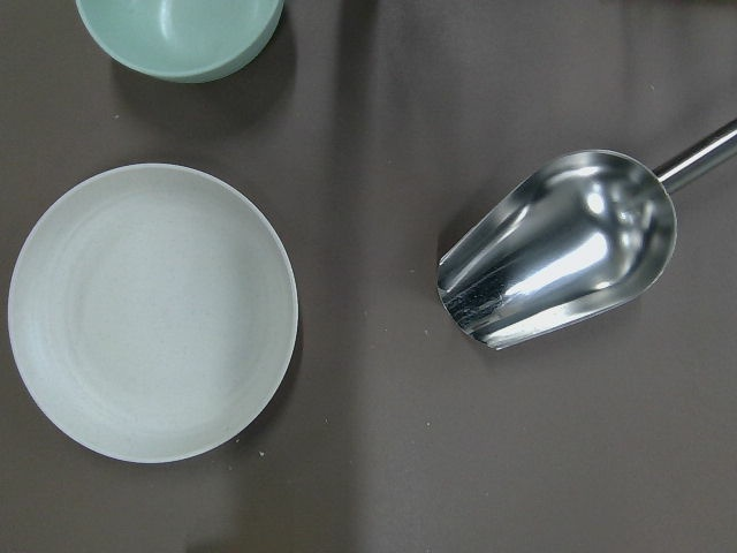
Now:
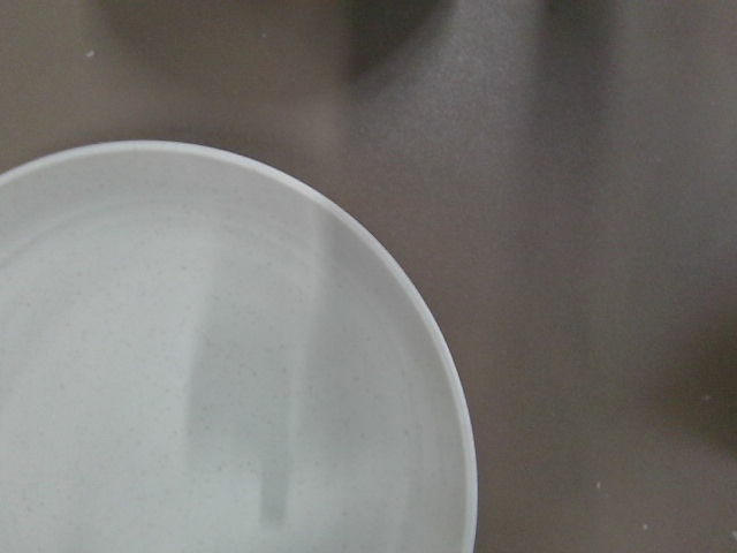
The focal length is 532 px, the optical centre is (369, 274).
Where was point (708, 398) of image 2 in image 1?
[413, 271]
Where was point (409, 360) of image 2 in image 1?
[274, 257]
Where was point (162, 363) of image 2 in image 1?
[162, 267]
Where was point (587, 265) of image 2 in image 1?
[358, 213]
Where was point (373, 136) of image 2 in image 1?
[258, 154]
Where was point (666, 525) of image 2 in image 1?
[394, 329]
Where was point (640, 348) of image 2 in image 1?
[382, 250]
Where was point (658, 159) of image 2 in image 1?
[390, 161]
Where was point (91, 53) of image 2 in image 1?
[117, 116]
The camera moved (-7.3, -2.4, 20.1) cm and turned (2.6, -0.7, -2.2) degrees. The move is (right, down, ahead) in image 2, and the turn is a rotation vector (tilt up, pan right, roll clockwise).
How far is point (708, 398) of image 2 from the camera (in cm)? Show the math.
In image 1: (413, 271)
Lens distortion: small
Corrected for the turn = (413, 271) rotated by (-2.6, 0.7, 2.2) degrees = (419, 297)
Parallax in x = 419 - 708 = -289 px
Pixels from centre = 419 - 369 = 50 px
Depth = (focal length · move right - pixels from centre · move ahead) / parallax = (532 · (-7.3) - 50 · 20.1) / (-289) = (-3883.6 - 1005) / (-289) = -4888.6 / (-289) = 16.9 cm
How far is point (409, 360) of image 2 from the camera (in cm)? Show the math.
In image 1: (274, 257)
Lens distortion: small
Corrected for the turn = (274, 257) rotated by (-2.6, 0.7, 2.2) degrees = (281, 278)
Parallax in x = 281 - 409 = -128 px
Pixels from centre = 281 - 369 = -88 px
Depth = (focal length · move right - pixels from centre · move ahead) / parallax = (532 · (-7.3) - (-88) · 20.1) / (-128) = (-3883.6 - (-1768.8)) / (-128) = -2114.8 / (-128) = 16.5 cm
